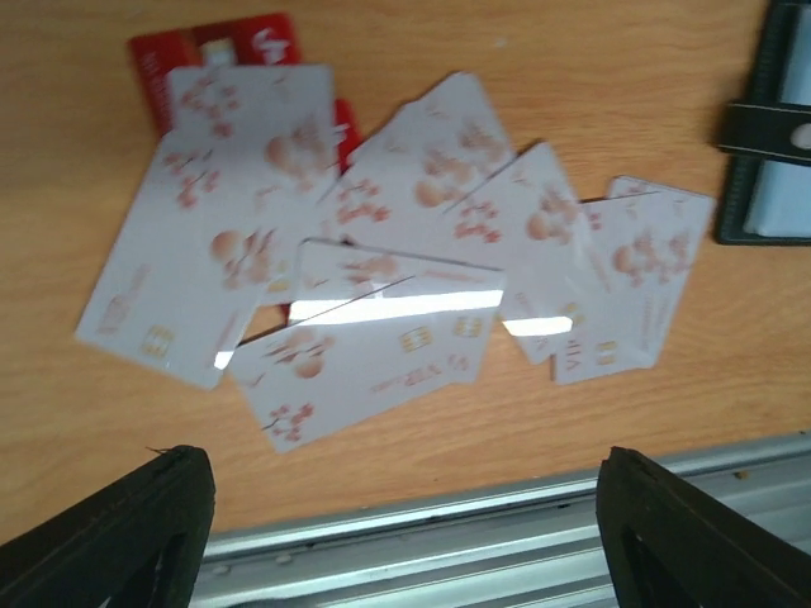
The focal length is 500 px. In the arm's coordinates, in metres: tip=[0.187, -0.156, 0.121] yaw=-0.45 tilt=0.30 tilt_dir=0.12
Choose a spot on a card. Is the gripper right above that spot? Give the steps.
Card: at (352, 361)
Where the gripper would land: (336, 305)
Offset right in the image ~ 0.006 m
Offset up in the image ~ -0.026 m
Image right, in the arm's axes = (cos(yaw), sin(yaw)) = (cos(-0.45), sin(-0.45)) = (0.900, -0.435)
Image up, in the arm's axes = (-sin(yaw), cos(yaw)) = (0.435, 0.900)
Move = offset right * image right + offset up * image up = 0.006 * (0.900, -0.435) + (-0.026) * (0.435, 0.900) = (-0.006, -0.026) m
Target = tip + move = (0.187, -0.156) + (-0.006, -0.026) = (0.181, -0.182) m
Length of the move = sqrt((-0.006)**2 + (-0.026)**2) = 0.027 m
Lined up (within 0.02 m)? 0.027 >= 0.02, so no
